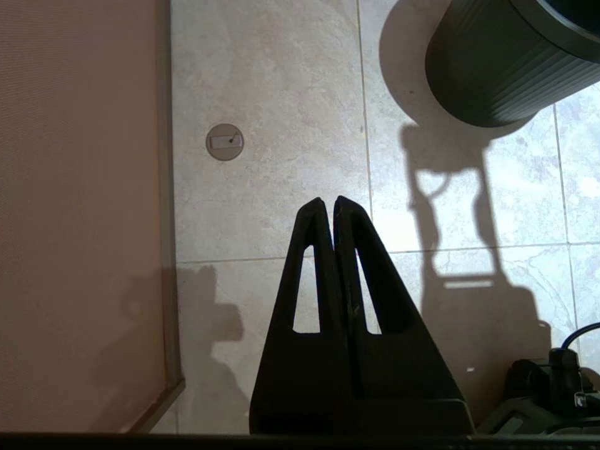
Compute the depth of the point at (481, 274) in camera coordinates.
631 mm

Is the point at (299, 72) or the point at (42, 342) the nearer one?
the point at (42, 342)

What's the range from the camera to the point at (197, 358)?
601 mm

What distance is the point at (476, 29) from the camera at?
476 mm

Find out if the point at (360, 19) is farther than 830 mm from the camera
no

